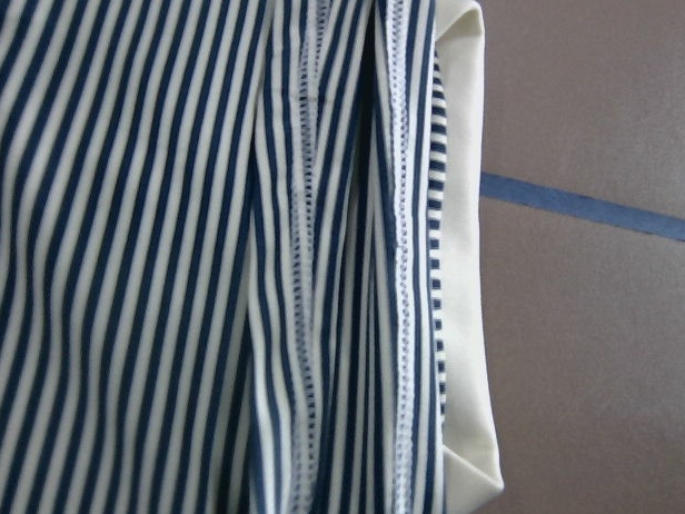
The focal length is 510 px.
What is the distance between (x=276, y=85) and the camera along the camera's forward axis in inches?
6.55

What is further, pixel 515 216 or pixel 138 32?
pixel 515 216

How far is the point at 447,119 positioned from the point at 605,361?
0.111 meters

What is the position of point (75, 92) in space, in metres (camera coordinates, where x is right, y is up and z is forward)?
(-0.080, 0.049, 0.153)

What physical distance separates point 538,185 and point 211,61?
132 millimetres

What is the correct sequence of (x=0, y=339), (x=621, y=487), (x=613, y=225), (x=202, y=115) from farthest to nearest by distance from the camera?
(x=613, y=225) > (x=621, y=487) > (x=202, y=115) > (x=0, y=339)

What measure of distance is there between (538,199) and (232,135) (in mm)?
121

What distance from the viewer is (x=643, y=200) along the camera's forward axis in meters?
0.218

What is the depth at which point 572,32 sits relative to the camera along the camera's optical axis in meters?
0.226

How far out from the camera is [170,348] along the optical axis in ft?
0.477

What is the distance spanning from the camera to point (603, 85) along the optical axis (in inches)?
8.87

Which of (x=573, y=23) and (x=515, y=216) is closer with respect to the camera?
(x=515, y=216)

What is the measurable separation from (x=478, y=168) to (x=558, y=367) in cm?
8.0

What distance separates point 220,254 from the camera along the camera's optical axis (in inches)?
6.04

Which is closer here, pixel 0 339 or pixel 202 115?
pixel 0 339

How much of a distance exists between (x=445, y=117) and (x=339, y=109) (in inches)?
1.46

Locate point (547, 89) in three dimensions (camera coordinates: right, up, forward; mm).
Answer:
(87, 71, 216)

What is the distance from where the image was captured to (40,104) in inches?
5.89

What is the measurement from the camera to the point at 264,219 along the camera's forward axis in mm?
156

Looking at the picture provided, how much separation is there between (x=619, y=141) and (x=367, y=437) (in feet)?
0.554

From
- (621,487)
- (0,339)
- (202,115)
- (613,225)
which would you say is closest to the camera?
(0,339)

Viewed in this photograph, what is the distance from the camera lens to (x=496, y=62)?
211mm

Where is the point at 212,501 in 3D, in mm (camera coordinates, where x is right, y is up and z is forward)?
(-35, -67, 142)
